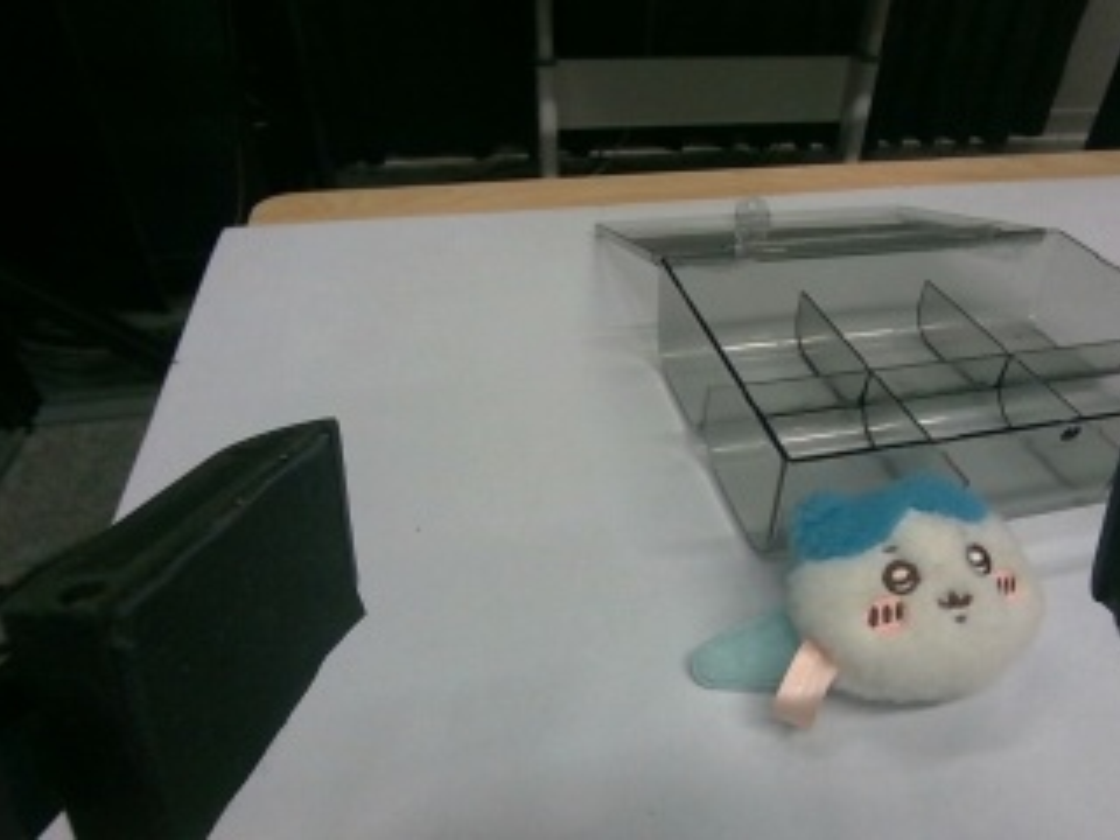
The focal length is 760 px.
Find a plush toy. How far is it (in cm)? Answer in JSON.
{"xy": [911, 617], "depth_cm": 17.9}
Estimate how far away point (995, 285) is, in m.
0.344
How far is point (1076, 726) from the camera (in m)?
0.193
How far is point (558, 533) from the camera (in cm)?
23.6
